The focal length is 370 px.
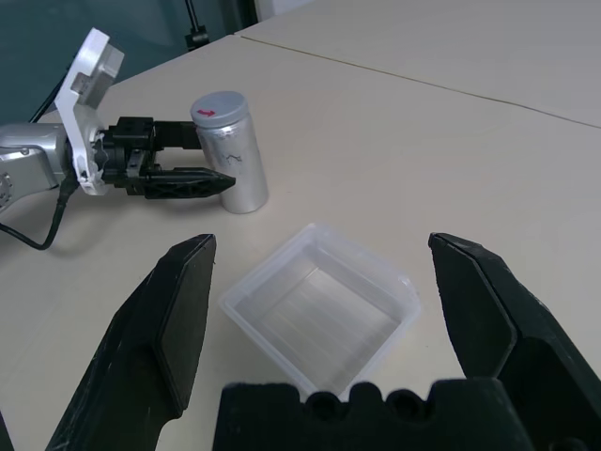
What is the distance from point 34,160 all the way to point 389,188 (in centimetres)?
32.2

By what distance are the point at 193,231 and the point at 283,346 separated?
0.166 metres

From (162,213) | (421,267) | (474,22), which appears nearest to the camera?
(421,267)

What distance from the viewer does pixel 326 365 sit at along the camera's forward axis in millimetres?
263

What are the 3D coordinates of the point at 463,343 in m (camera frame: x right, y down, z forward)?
(0.045, 0.032, 0.100)

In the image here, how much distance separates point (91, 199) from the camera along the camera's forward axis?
451mm

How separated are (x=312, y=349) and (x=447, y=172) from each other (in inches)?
9.47

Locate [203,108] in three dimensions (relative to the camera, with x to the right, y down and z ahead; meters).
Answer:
(-0.082, -0.104, 0.336)

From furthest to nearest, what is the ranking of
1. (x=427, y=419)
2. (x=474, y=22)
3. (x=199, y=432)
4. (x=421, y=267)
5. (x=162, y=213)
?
(x=474, y=22) > (x=162, y=213) > (x=421, y=267) > (x=199, y=432) > (x=427, y=419)

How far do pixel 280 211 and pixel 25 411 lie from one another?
0.260 metres

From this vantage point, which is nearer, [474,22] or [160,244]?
[160,244]

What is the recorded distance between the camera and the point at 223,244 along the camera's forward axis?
36.5 cm

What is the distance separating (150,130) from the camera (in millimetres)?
338

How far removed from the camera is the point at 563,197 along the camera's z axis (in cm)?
34.6

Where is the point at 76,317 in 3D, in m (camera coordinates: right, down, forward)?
(-0.190, 0.080, 0.327)

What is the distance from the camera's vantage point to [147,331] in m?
0.080

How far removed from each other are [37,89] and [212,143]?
1095 millimetres

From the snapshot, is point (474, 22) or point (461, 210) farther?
point (474, 22)

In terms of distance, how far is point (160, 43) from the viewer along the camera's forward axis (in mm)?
1346

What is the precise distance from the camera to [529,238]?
31.9 cm

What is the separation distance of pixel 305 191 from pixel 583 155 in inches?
11.35

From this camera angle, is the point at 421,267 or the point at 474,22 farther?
the point at 474,22

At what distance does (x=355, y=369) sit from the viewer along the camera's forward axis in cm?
25.9
